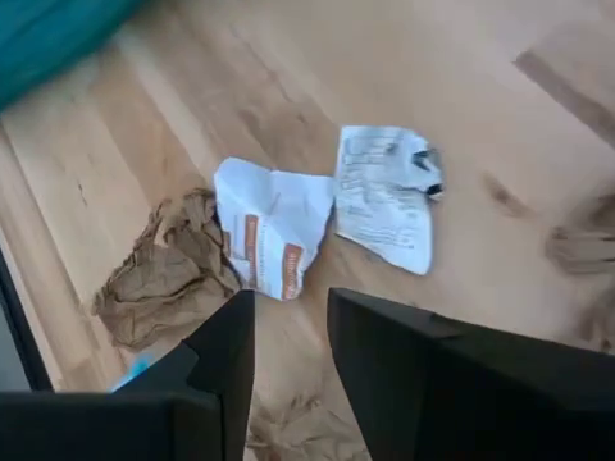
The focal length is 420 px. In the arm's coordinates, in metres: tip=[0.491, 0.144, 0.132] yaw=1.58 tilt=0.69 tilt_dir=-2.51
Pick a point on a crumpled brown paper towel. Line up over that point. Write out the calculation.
Crumpled brown paper towel: pixel (160, 277)
Where the gripper would land: (375, 307)
Offset right in the picture ≈ -0.120 m
Offset up in the picture ≈ 0.018 m
Picture right, in the arm's axes = (cos(yaw), sin(yaw)) = (cos(1.58), sin(1.58)) = (-0.009, 1.000)
Picture up, in the arm's axes = (-sin(yaw), cos(yaw)) = (-1.000, -0.009)
Move = offset right × picture right + offset up × picture up = -0.120 × (-0.009, 1.000) + 0.018 × (-1.000, -0.009) = (-0.017, -0.120) m
Goal = tip + move = (0.491, 0.144) + (-0.017, -0.120) = (0.474, 0.024) m
Distance to move = √((-0.017)² + (-0.120)²) = 0.121 m
Lined up already (within 0.02 m)? 0.121 ≥ 0.02, so no
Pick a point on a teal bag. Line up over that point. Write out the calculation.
Teal bag: pixel (13, 46)
Where the gripper would land: (375, 307)
Offset right in the picture ≈ -0.259 m
Offset up in the picture ≈ 0.202 m
Picture right, in the arm's axes = (cos(yaw), sin(yaw)) = (cos(1.58), sin(1.58)) = (-0.009, 1.000)
Picture up, in the arm's axes = (-sin(yaw), cos(yaw)) = (-1.000, -0.009)
Move = offset right × picture right + offset up × picture up = -0.259 × (-0.009, 1.000) + 0.202 × (-1.000, -0.009) = (-0.200, -0.261) m
Goal = tip + move = (0.491, 0.144) + (-0.200, -0.261) = (0.291, -0.117) m
Distance to move = √((-0.200)² + (-0.261)²) = 0.329 m
Lined up already (within 0.02 m)? 0.329 ≥ 0.02, so no
